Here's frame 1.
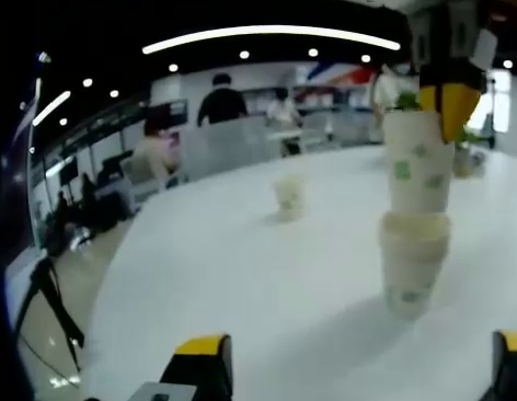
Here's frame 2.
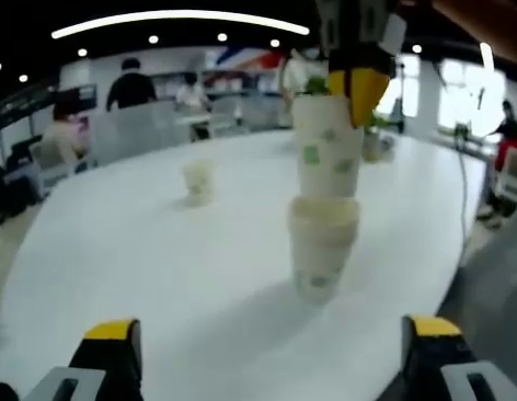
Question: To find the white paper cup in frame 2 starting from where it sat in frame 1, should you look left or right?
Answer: Left.

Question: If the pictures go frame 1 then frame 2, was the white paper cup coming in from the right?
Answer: Yes.

